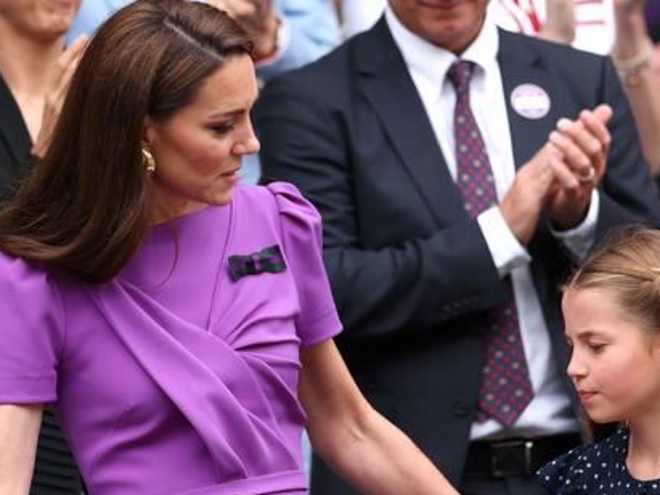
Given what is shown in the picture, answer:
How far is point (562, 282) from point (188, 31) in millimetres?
2687

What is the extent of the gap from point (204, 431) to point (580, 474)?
1543 millimetres

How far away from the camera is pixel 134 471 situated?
8.12 meters

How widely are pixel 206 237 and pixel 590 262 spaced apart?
115 centimetres

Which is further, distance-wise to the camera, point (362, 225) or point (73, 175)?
point (362, 225)

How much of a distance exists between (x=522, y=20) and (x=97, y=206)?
16.7ft

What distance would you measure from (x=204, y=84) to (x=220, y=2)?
3.66m

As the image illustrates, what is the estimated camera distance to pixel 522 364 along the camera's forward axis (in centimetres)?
1052

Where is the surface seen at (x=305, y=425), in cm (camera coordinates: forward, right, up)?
(892, -5, -34)

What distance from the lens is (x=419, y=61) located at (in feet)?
36.4

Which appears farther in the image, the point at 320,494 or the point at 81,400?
the point at 320,494

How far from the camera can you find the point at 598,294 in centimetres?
914

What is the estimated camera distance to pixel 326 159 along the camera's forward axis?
10.8m

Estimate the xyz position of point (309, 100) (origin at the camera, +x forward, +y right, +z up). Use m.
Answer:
(10.92, -0.05, 0.35)

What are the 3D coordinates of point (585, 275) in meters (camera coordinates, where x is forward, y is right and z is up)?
(9.24, 0.51, -0.06)

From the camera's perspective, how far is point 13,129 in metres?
10.6

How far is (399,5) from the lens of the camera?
438 inches

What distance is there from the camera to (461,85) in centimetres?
1102

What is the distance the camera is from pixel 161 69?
8119mm

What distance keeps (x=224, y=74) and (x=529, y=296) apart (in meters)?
2.63

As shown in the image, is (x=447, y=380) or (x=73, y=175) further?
(x=447, y=380)
